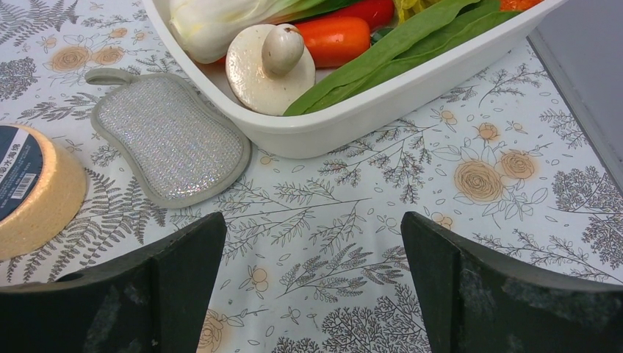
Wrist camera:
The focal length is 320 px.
To center on the tape roll near <29, 191>, the arm must translate left.
The approach depth from the fingertips to the tape roll near <29, 191> is about 5 centimetres.
